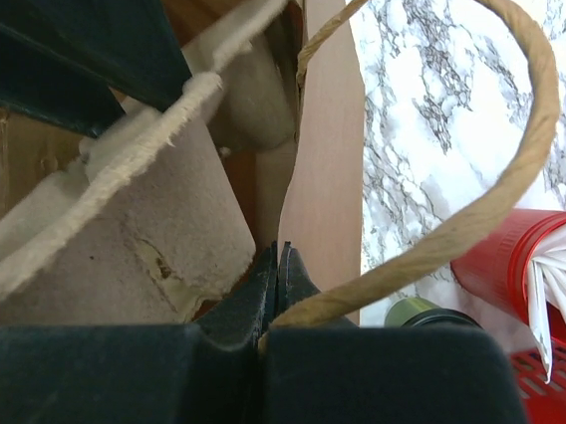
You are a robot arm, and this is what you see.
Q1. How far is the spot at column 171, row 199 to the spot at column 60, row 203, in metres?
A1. 0.038

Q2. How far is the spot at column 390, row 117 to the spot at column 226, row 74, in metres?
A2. 0.343

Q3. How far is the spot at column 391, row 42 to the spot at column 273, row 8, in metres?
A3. 0.349

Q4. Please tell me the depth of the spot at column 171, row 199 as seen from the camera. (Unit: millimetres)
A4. 116

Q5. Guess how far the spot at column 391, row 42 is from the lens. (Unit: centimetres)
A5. 42.9

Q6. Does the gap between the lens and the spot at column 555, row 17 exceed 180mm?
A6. Yes

